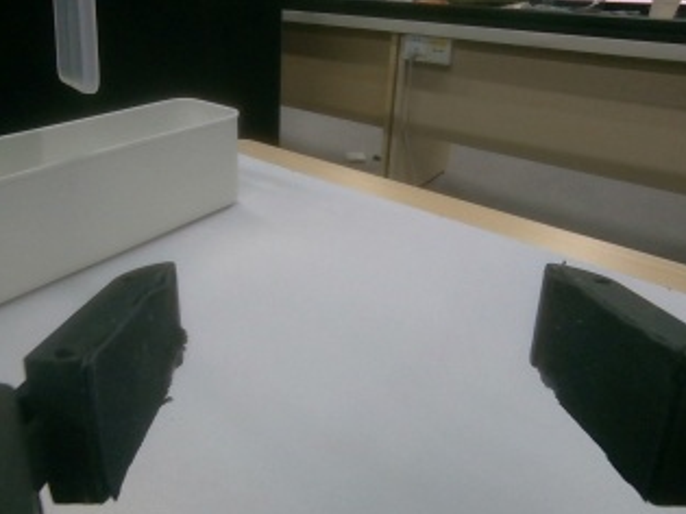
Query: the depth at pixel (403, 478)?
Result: 24.1 centimeters
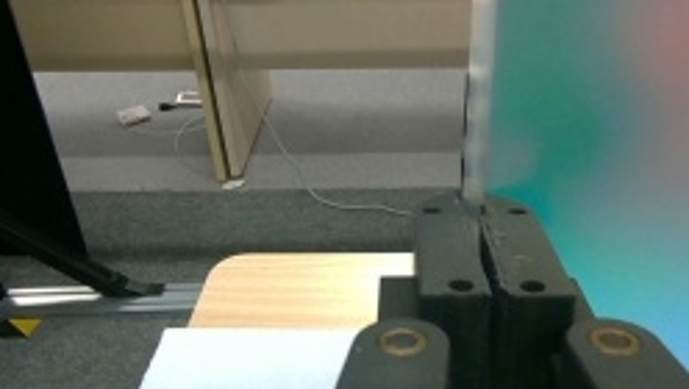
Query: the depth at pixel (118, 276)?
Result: 133.8 centimeters
